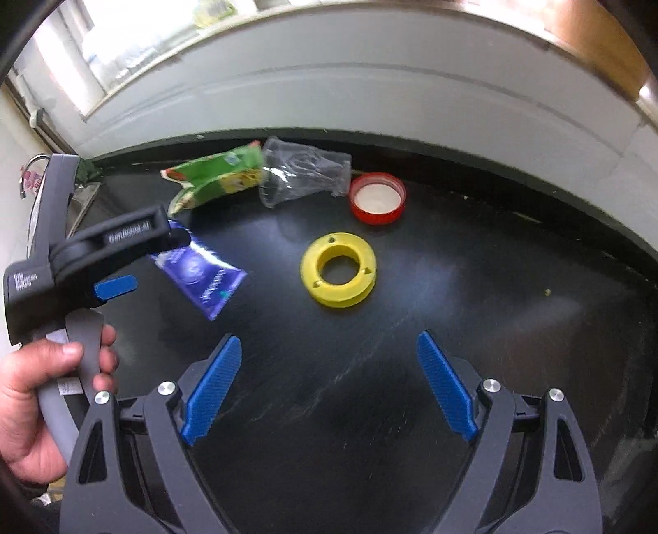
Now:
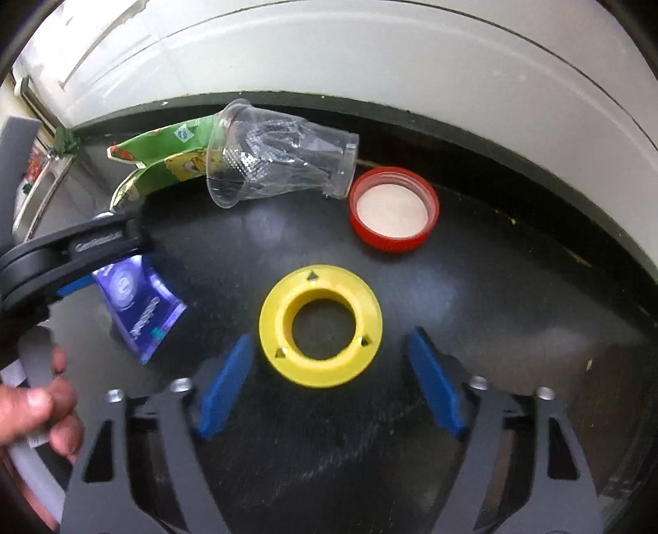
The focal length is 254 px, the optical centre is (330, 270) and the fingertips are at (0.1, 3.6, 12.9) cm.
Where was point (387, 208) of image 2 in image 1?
[374, 198]
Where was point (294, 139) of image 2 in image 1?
[312, 161]
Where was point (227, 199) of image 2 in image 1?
[272, 199]
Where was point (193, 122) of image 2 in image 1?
[239, 151]
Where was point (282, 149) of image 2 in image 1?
[305, 167]
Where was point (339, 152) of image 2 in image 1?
[340, 167]
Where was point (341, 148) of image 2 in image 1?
[341, 164]
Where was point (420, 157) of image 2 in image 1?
[394, 164]
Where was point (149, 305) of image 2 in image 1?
[216, 276]
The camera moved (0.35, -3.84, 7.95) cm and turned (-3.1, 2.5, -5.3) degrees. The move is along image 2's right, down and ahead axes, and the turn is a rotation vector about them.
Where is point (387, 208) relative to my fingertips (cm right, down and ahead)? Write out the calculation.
In image 1: (374, 198)
Lens distortion: too large to triangulate
Estimated depth ≈ 13.6 cm
Right of the camera ≈ 3.2 cm
Down from the camera ≈ -3.4 cm
From the fingertips = (right, down, depth) - fingertips = (3.2, -3.4, 13.6) - (0.1, 3.6, 12.9) = (3.1, -7.0, 0.7) cm
Would closing now pinch that exact spot? no
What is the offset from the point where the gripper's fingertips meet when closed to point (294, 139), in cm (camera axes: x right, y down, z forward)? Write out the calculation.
In image 1: (312, 161)
Lens distortion: too large to triangulate
Estimated depth ≈ 11.4 cm
Right of the camera ≈ -1.8 cm
Down from the camera ≈ -6.5 cm
From the fingertips = (right, down, depth) - fingertips = (-1.8, -6.5, 11.4) - (0.1, 3.6, 12.9) = (-1.9, -10.1, -1.5) cm
Would closing now pinch that exact spot? no
